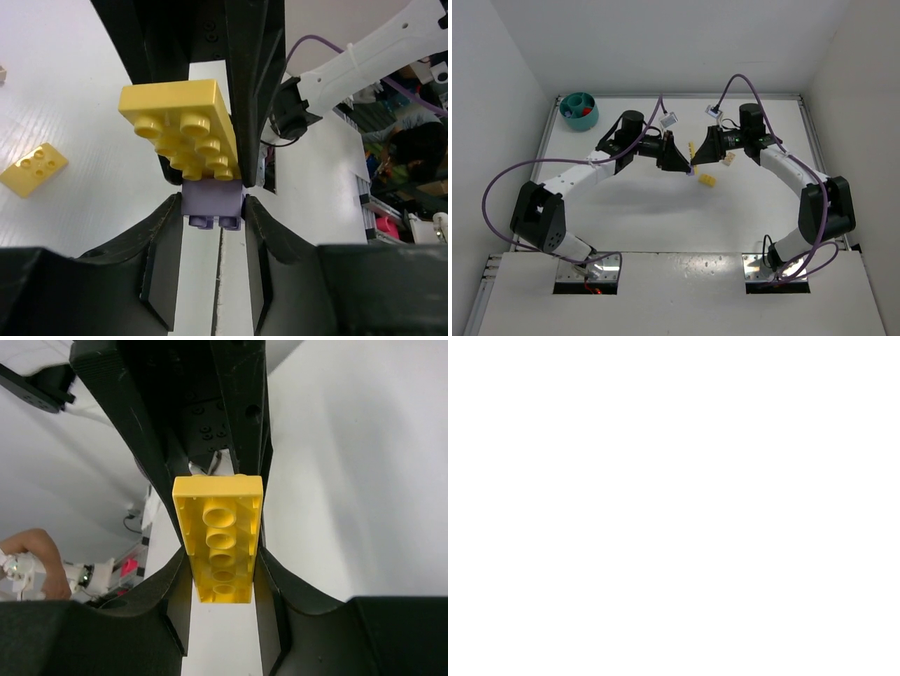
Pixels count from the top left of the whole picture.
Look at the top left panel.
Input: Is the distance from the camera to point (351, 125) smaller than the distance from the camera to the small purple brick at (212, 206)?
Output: no
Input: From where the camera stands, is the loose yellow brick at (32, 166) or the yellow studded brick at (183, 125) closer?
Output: The yellow studded brick is the nearer one.
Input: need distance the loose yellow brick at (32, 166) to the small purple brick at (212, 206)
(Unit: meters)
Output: My estimate is 0.25 m.
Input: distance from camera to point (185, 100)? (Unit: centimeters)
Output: Roughly 8 cm from the viewpoint.
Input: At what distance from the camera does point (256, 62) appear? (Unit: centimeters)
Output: I'd say 11 cm.
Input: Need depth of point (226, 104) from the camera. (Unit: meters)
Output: Around 0.57 m.
